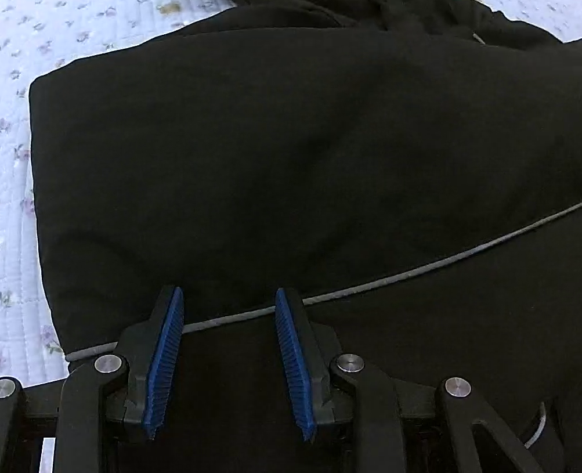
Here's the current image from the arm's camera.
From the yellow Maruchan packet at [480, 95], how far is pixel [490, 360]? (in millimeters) not in this picture
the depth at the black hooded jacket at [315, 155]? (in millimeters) 142
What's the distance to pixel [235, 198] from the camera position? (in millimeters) 131
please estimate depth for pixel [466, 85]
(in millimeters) 169
